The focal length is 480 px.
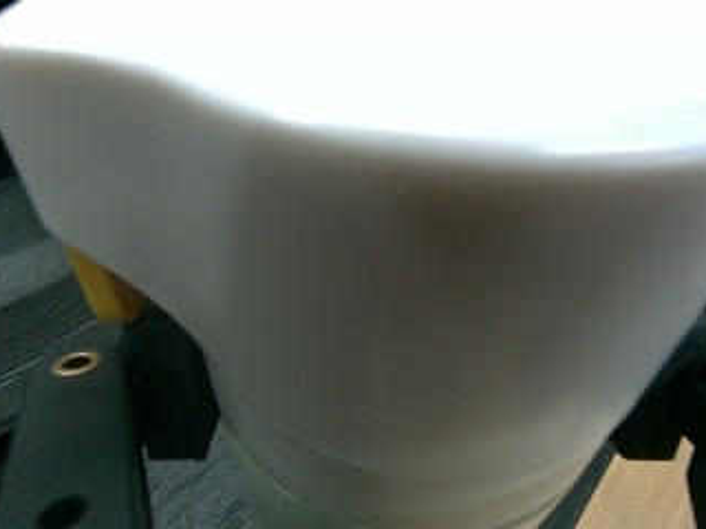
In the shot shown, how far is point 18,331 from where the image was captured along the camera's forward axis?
40.5 centimetres

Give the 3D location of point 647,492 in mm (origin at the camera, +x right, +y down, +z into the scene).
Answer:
(194, 150, 312)

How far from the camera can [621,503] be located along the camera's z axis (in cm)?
30.7

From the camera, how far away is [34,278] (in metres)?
1.302

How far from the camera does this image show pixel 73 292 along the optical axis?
17.51 inches

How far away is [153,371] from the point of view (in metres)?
0.078

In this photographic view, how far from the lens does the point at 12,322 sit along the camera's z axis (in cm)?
41.2

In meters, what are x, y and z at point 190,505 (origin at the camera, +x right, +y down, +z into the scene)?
(-0.102, 0.152, 0.297)

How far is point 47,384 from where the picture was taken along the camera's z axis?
69 mm

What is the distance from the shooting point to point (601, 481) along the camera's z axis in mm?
317
